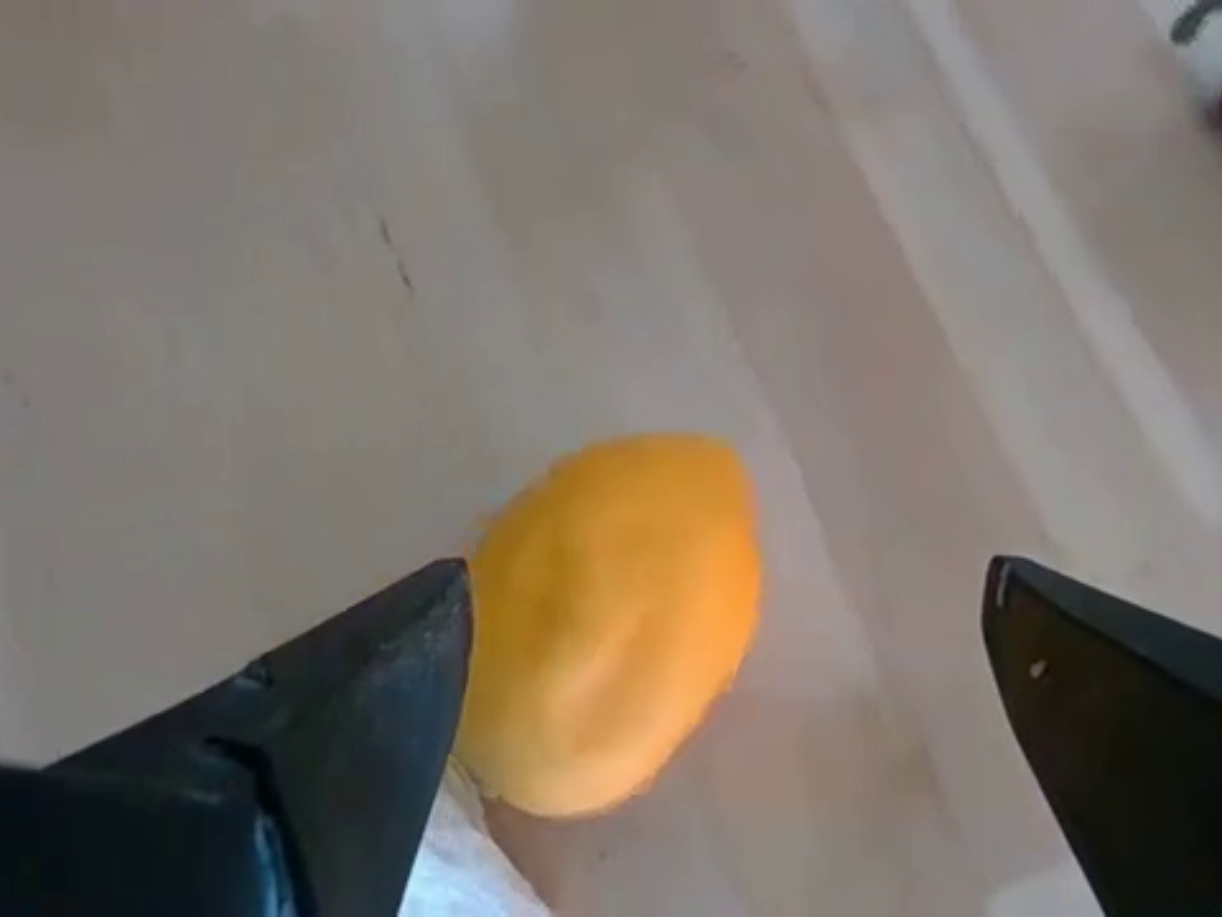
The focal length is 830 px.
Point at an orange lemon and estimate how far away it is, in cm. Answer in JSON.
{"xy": [609, 620], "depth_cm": 14.0}
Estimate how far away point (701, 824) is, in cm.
17.8
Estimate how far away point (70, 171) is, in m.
0.228
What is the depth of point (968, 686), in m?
0.183
